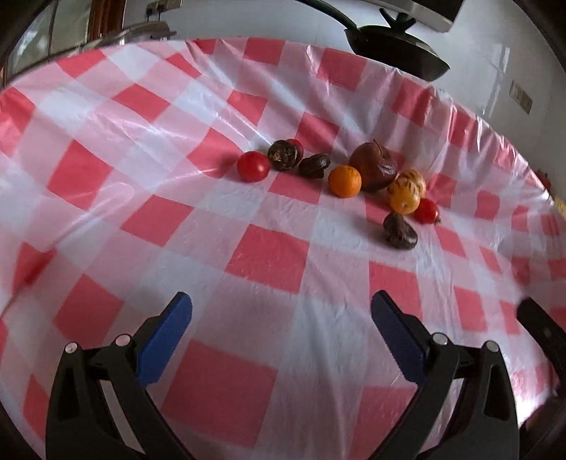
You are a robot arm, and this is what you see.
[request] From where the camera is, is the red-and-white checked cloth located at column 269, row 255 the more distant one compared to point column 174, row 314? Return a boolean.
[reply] True
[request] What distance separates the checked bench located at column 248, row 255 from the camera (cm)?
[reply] The checked bench located at column 248, row 255 lies at roughly 17.0 cm from the camera.
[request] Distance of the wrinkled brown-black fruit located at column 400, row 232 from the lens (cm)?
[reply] Looking through the camera, the wrinkled brown-black fruit located at column 400, row 232 is about 19.0 cm away.
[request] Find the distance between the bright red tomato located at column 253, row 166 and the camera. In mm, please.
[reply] Relative to the camera, the bright red tomato located at column 253, row 166 sits at a depth of 225 mm.
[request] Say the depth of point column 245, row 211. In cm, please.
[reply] Point column 245, row 211 sits 20.7 cm from the camera.
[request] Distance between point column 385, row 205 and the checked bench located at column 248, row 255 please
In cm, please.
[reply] Point column 385, row 205 and the checked bench located at column 248, row 255 are 19.3 cm apart.
